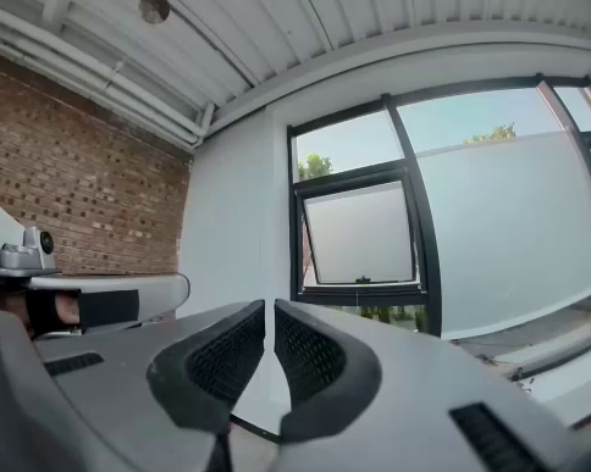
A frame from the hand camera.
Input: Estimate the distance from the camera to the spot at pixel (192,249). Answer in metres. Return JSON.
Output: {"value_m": 1.61}
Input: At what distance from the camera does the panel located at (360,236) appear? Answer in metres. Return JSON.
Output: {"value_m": 1.49}
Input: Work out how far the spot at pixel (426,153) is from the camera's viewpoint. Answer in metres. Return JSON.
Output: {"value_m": 1.14}
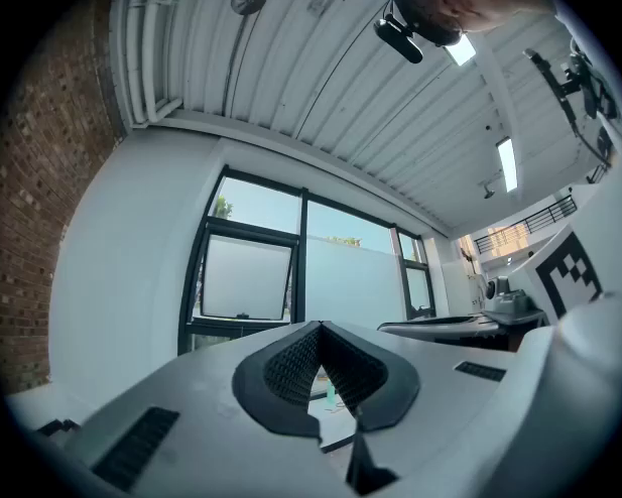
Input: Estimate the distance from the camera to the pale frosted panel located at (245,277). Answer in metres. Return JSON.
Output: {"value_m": 1.42}
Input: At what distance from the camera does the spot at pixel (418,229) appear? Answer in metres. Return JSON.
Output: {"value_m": 2.60}
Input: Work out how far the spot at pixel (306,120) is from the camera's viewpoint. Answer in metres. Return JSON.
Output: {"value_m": 1.25}
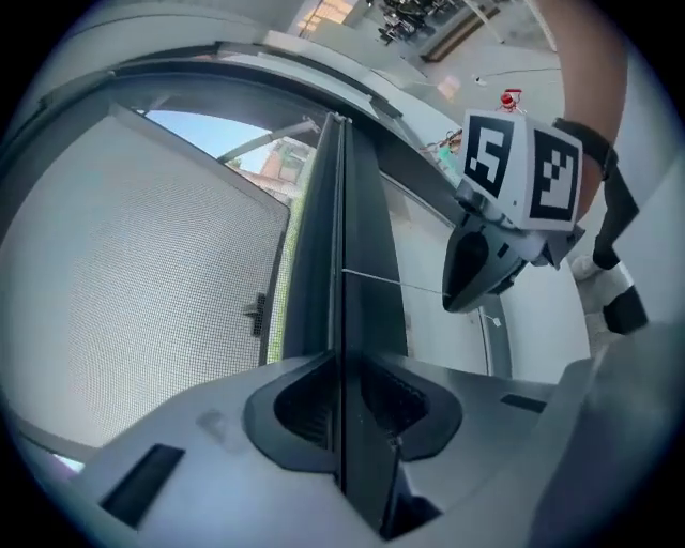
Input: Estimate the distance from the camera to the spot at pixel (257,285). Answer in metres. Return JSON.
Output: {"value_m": 0.44}
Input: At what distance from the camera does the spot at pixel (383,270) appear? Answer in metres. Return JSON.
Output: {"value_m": 0.16}
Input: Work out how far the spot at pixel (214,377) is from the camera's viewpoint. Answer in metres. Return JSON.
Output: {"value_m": 0.28}
